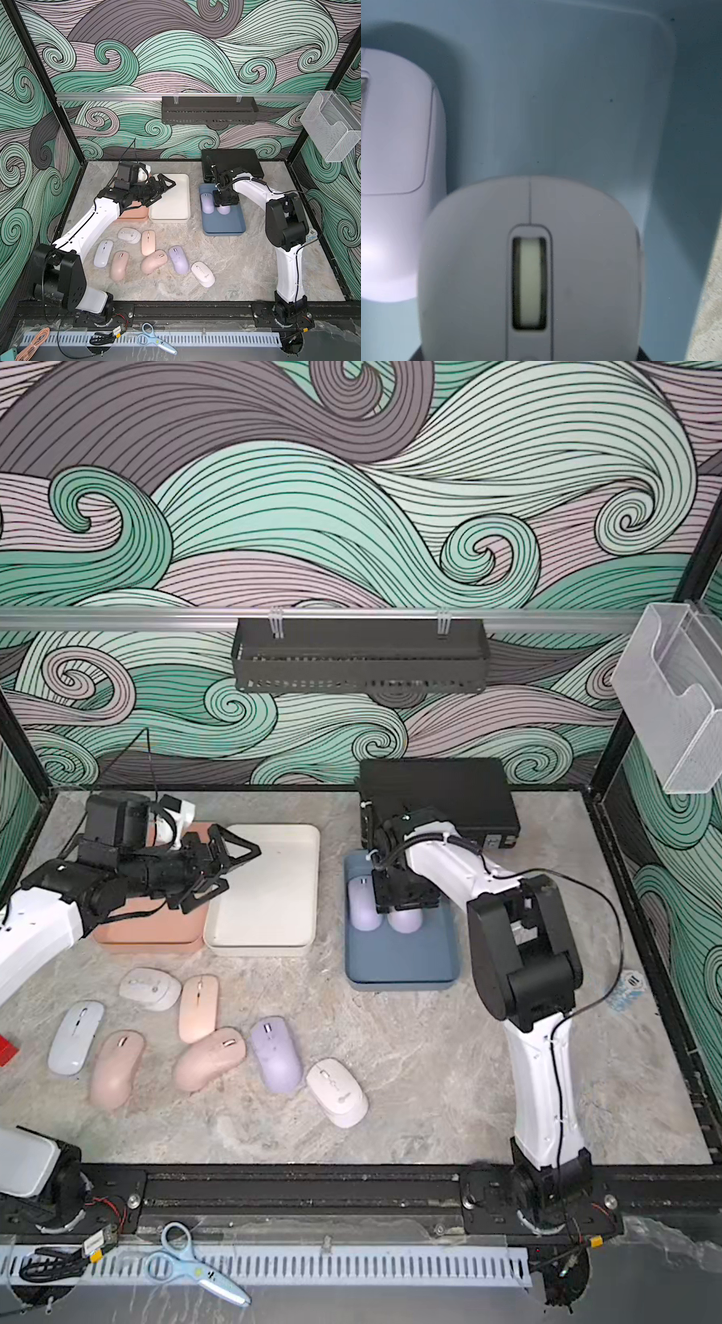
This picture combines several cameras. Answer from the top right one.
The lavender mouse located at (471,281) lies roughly 48 millimetres from the fingertips.
